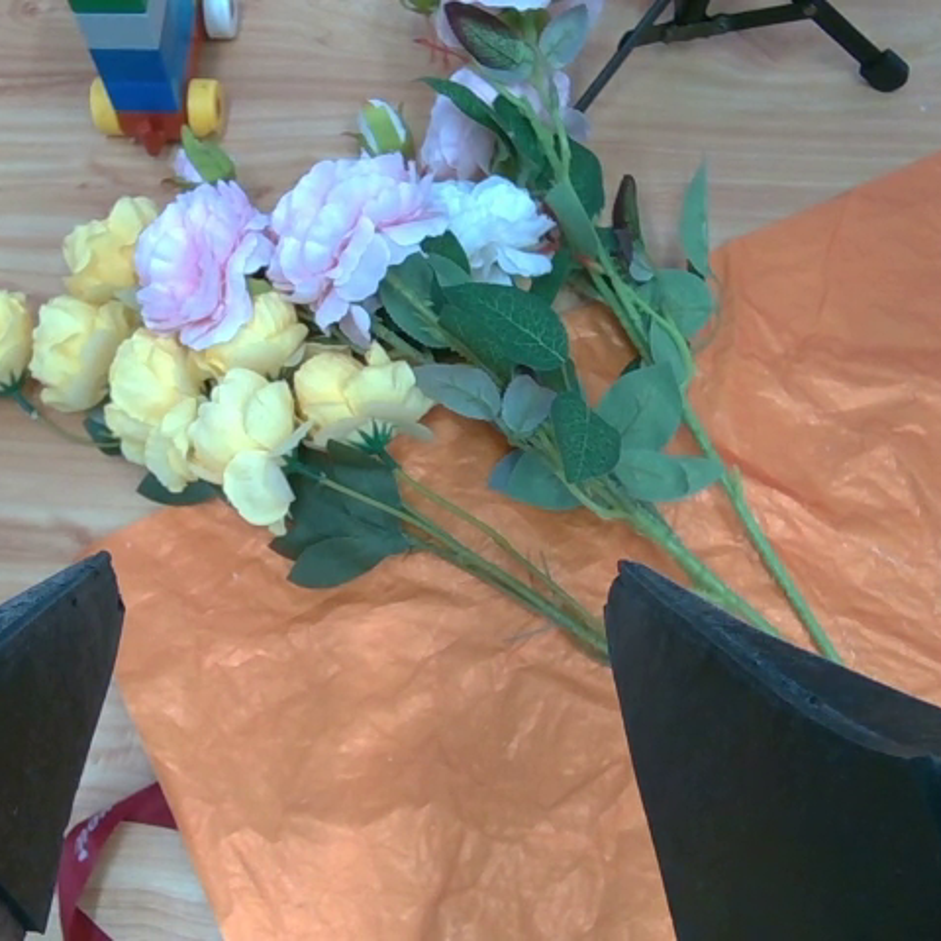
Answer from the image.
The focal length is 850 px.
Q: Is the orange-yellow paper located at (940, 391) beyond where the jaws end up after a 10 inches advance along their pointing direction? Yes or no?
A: no
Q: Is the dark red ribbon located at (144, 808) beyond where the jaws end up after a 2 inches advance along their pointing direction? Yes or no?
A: no
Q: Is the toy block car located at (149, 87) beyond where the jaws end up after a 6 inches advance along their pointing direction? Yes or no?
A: yes
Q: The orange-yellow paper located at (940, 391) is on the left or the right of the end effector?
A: right
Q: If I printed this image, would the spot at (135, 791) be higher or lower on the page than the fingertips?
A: lower
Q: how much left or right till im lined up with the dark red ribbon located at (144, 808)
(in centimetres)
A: left: 8.7
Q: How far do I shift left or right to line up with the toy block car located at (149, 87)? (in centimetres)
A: left: 10.1
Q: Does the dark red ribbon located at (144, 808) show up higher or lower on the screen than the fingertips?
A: lower
